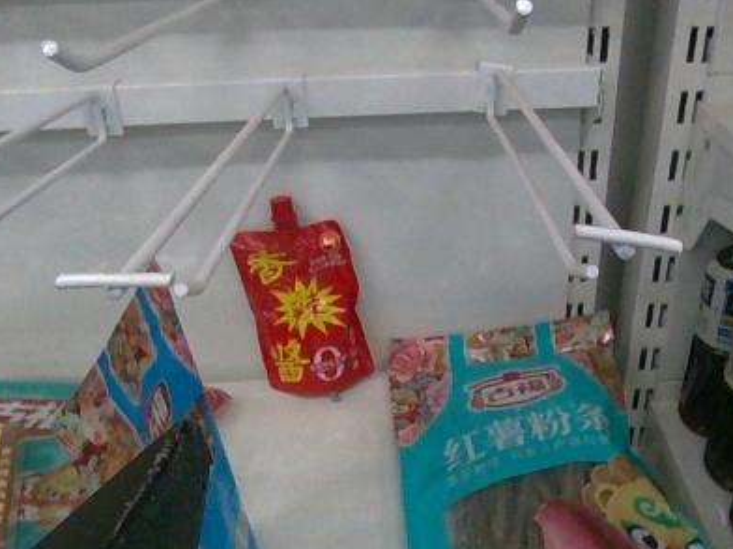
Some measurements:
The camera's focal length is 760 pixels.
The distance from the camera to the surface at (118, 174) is 0.594 m.
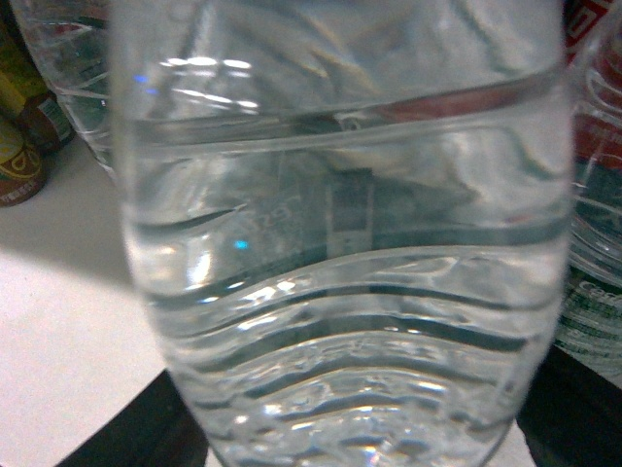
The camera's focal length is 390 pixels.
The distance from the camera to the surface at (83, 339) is 0.236 m.
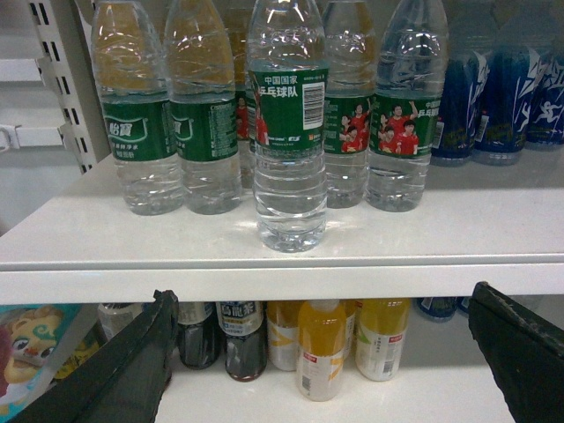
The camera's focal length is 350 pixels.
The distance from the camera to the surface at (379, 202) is 0.374 m.
